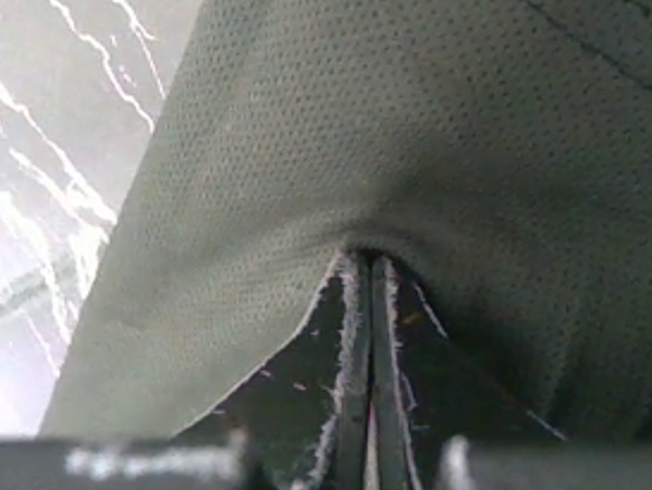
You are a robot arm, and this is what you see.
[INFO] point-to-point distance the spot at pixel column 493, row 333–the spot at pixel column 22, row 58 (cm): 11.8
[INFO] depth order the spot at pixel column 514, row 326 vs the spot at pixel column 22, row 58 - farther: spot at pixel column 22, row 58
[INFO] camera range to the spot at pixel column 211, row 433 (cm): 8.5
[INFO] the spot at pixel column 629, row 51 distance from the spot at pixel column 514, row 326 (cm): 4.7
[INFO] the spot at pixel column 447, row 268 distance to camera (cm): 13.7
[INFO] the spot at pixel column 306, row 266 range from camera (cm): 15.0
